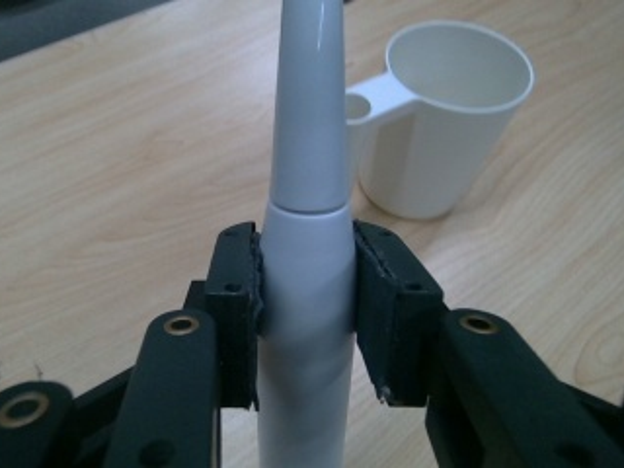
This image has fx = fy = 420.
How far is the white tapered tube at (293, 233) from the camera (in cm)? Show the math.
Physical size ≈ 1.9 cm
Edge pixels: (262, 232), (351, 235)
Apparent size = √((351 - 262)² + (235 - 232)²) = 89 px
Depth = focal length × physical size / apparent size = 420 × 1.9 / 89 = 9.0 cm
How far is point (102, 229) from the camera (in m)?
0.280
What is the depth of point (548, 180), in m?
0.295
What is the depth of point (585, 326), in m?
0.237
